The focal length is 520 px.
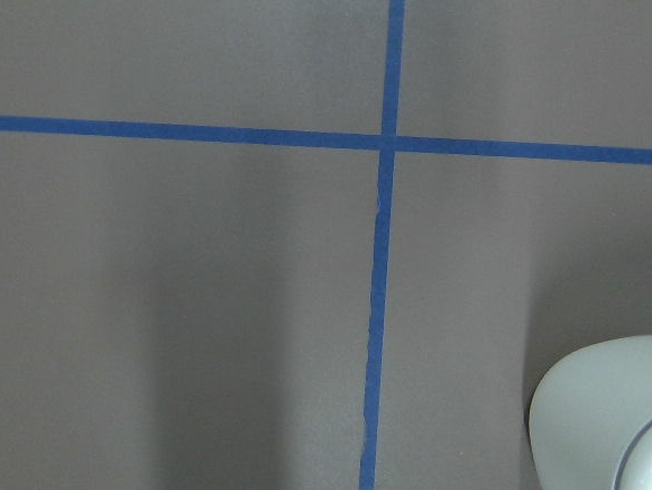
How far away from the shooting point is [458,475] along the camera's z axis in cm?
34.2

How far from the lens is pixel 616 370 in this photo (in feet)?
0.892

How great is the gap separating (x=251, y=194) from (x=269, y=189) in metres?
0.012

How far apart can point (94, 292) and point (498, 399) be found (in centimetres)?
27.8

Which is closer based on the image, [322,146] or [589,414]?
[589,414]

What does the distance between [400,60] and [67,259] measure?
0.256 m

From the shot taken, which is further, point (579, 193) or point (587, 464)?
point (579, 193)

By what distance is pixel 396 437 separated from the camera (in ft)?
1.126

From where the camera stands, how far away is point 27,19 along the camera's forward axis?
0.348 m

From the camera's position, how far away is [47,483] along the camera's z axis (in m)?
0.350

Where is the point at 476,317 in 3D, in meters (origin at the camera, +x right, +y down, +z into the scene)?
(0.099, 0.048, 0.341)

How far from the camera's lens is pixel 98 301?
34.8 centimetres

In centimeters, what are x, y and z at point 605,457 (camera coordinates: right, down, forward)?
(12.4, 9.5, 22.8)

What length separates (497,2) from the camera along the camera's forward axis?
33.8cm

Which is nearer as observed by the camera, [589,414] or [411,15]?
[589,414]

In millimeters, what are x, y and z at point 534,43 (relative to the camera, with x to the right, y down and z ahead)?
(136, -131, 338)

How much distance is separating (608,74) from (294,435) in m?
0.314

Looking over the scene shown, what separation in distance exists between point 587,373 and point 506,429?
0.251ft

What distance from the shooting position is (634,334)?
0.338 meters

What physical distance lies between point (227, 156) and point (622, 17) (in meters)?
0.273

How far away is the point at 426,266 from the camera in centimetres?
34.1
